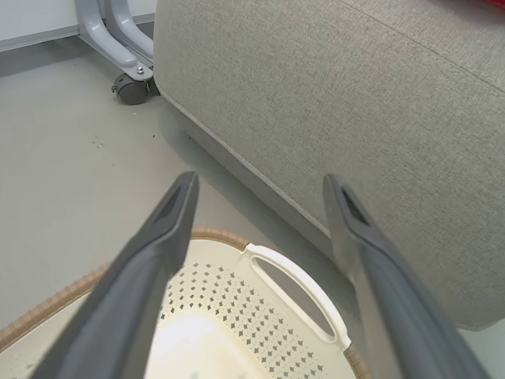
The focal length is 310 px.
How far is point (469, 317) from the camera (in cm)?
29.9
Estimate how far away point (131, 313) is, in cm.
6.3
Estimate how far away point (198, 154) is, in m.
0.56
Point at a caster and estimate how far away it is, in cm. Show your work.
Pixel: (131, 89)
Edges: (114, 84), (147, 97)
Span in the image = sqrt((147 - 114)^2 + (97 - 84)^2) = 35 px
True span: about 6.4 cm
Distance = focal length * true span / span in the image = 310 * 6.4 / 35 = 56.7 cm
